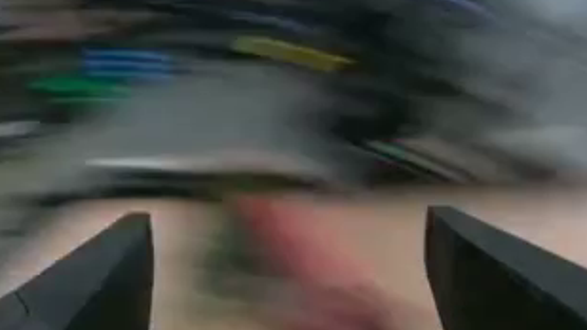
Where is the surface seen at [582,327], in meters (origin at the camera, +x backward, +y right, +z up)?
(-0.070, 0.030, -0.017)

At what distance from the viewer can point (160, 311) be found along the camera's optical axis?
54.9cm

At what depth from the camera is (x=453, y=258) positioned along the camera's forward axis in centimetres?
9.9

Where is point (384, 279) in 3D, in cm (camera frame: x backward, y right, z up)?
(-60.7, 8.4, -10.8)

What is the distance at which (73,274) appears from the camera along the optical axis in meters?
0.08

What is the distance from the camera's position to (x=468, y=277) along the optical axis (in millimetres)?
94

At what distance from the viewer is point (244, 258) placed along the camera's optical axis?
62.2 centimetres

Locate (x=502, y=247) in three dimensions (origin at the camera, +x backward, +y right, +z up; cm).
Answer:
(-9.0, 2.9, -1.1)

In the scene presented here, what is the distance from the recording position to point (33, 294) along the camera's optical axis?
7.3 cm

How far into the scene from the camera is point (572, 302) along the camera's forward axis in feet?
0.24

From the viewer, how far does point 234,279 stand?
593mm

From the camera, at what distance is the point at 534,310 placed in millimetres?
78
